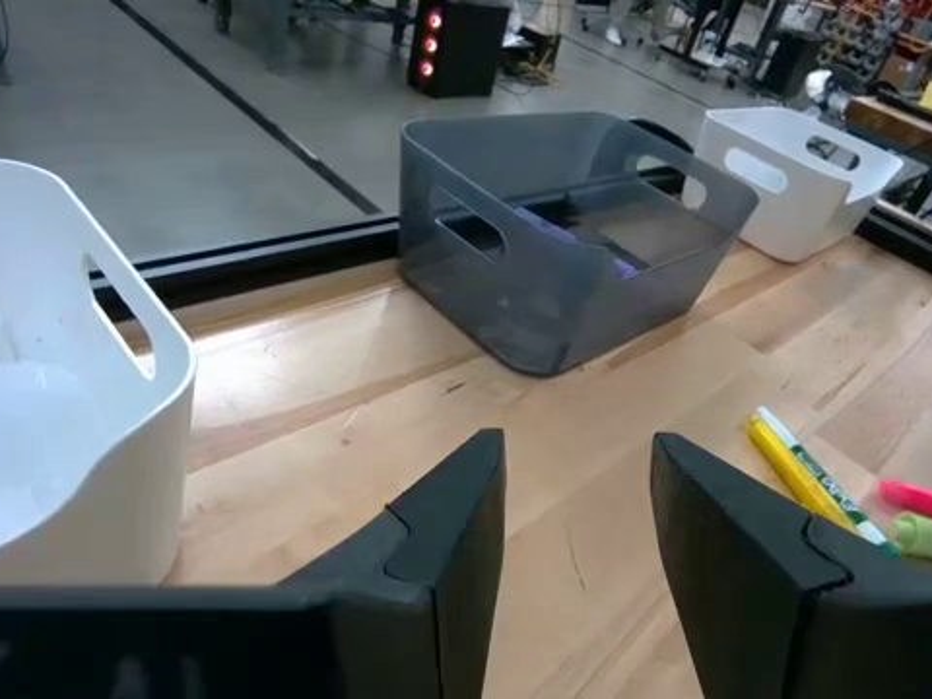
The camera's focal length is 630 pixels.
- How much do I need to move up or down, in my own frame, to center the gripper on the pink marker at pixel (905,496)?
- down: 12.1 centimetres
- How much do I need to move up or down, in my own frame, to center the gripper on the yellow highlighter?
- down: 10.8 centimetres
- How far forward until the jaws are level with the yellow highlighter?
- 16.5 centimetres
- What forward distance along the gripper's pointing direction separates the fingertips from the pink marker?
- 17.8 centimetres
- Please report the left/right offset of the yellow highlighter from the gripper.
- right: 12.1 centimetres
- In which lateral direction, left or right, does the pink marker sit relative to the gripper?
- right
